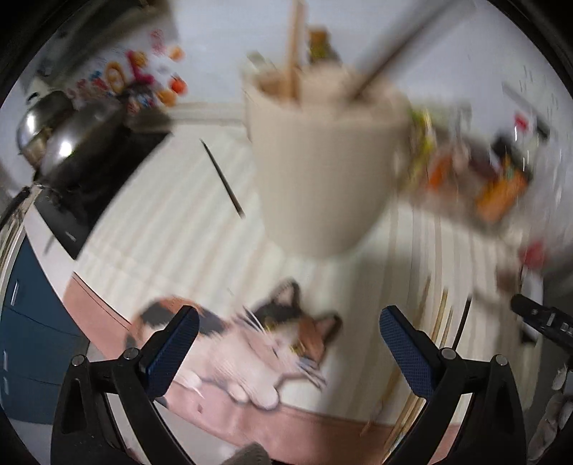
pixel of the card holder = Card holder not visible
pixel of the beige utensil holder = [319, 168]
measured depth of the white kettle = Not in frame
